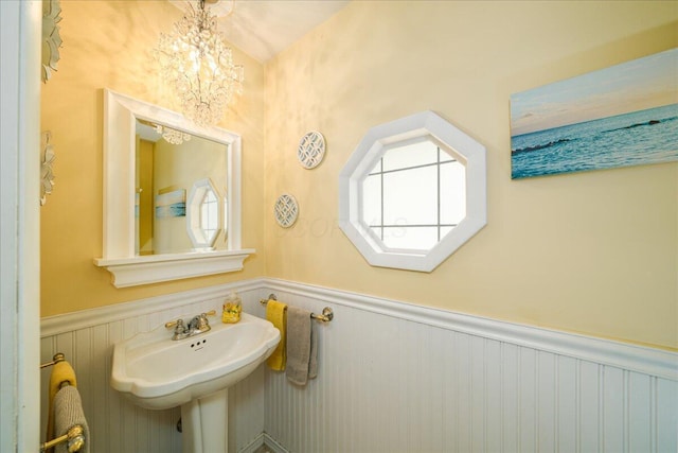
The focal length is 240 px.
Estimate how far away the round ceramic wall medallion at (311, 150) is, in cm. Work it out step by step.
Edges: (311, 131), (311, 169)
Physical size ≈ 21.7 cm
Size in pixels = 169 − 131 = 38 px
Depth = focal length × physical size / size in pixels = 240 × 21.7 / 38 = 137.1 cm
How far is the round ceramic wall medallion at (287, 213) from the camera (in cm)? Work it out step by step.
Edges: (286, 193), (286, 228)
Physical size ≈ 21.6 cm
Size in pixels = 228 − 193 = 35 px
Depth = focal length × physical size / size in pixels = 240 × 21.6 / 35 = 148.1 cm
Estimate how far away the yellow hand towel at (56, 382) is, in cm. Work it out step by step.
Edges: (60, 352), (52, 439)
Physical size ≈ 25.6 cm
Size in pixels = √((60 − 52)² + (439 − 352)²) = 87 px
Depth = focal length × physical size / size in pixels = 240 × 25.6 / 87 = 70.6 cm
